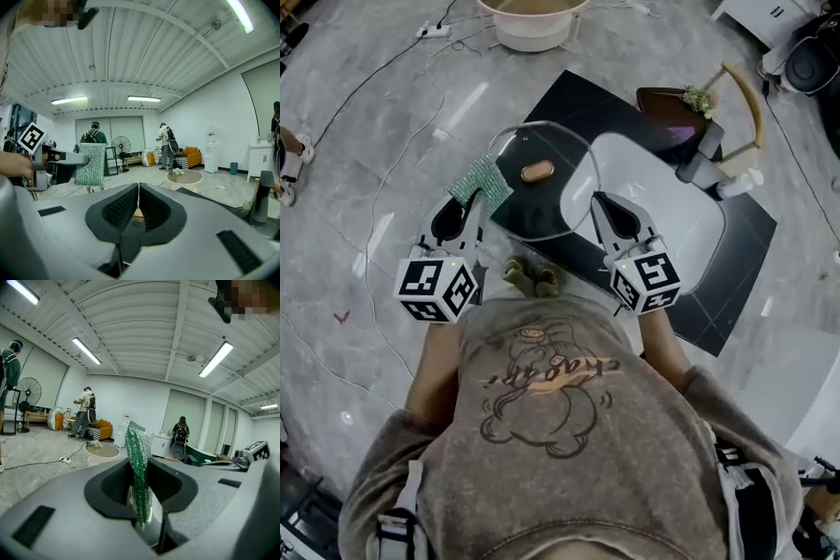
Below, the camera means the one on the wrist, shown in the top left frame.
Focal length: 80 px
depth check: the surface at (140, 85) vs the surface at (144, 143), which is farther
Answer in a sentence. That would be the surface at (144, 143).
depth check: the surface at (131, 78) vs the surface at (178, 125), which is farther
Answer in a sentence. That would be the surface at (178, 125).
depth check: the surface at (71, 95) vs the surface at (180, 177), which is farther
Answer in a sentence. That would be the surface at (71, 95).
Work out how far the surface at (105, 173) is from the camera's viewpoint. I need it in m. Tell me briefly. 2.85 m, roughly.
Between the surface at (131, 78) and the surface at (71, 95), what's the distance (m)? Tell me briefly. Estimated: 1.96 m.
